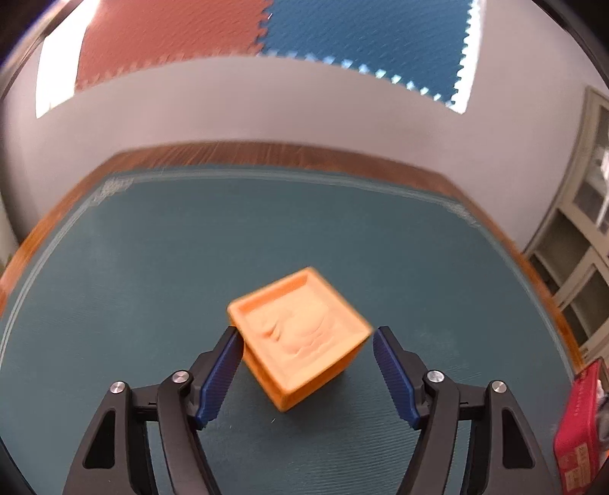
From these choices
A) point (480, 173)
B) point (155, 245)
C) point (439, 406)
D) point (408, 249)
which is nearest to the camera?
point (439, 406)

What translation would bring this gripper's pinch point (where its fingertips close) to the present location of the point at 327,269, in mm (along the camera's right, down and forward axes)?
(19, -34, 93)

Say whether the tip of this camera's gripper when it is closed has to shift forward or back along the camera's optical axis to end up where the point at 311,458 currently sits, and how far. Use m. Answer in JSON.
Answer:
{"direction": "back", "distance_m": 0.024}

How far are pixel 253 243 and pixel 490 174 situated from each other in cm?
87.3

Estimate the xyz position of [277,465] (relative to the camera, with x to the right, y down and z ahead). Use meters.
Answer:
(-0.017, 0.115, 0.100)

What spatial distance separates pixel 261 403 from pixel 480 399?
0.397ft

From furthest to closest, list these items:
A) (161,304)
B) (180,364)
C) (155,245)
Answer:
(155,245), (161,304), (180,364)

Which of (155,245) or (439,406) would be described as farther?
(155,245)

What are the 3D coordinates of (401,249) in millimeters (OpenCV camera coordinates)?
(114, -23, 270)

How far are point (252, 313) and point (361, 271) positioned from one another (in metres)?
0.139

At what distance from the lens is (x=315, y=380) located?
0.104 metres

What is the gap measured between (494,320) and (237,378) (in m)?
0.281

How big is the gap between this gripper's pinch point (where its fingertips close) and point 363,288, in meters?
0.100

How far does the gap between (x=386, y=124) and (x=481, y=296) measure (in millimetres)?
486

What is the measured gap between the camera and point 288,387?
0.297 ft

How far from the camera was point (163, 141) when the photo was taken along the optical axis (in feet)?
1.459

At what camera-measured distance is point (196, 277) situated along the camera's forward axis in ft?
0.618

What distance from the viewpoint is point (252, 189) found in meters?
0.312

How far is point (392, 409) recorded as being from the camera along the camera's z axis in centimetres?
13.5

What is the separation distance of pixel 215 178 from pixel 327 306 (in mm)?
294

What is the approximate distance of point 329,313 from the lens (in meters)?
0.122

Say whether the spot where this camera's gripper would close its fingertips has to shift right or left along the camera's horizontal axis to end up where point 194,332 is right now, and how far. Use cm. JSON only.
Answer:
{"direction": "left", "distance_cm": 8.2}

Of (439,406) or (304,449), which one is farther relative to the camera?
(304,449)

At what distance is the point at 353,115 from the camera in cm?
48.2

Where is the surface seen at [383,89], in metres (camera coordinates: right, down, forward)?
(0.186, -0.440, 0.433)

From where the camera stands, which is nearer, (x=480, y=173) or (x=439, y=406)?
(x=439, y=406)

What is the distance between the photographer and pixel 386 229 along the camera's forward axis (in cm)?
29.6
